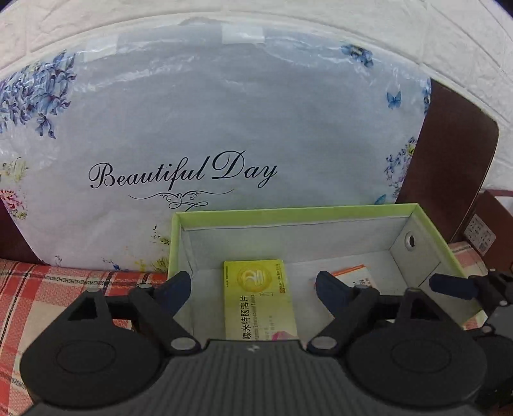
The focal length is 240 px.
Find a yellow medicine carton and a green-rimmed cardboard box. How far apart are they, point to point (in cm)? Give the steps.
Yellow medicine carton: pixel (260, 301), depth: about 22.0 cm
Green-rimmed cardboard box: pixel (288, 211), depth: about 21.9 cm
Gap in the image plane: about 9.0 cm
Depth gap = 22.0 - 21.9 = 0.1 cm
Straight-line distance = sqrt(gap in the image plane^2 + depth gap^2) = sqrt(9.0^2 + 0.1^2) = 9.0 cm
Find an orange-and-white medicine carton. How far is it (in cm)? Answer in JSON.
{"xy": [356, 276], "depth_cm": 24.4}
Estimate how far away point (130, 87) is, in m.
0.139
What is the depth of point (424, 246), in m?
0.225
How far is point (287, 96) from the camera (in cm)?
16.1
